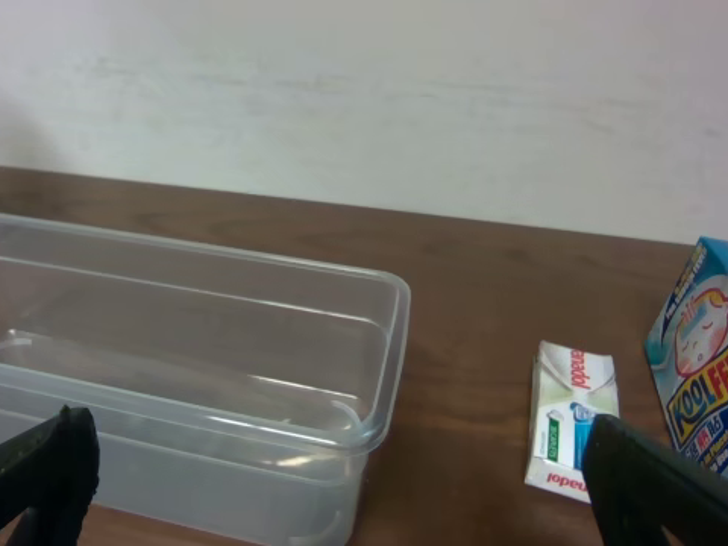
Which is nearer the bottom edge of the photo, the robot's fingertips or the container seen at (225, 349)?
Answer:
the robot's fingertips
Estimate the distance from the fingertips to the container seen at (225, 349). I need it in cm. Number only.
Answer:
26.6
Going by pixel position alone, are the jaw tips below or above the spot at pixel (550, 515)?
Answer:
above
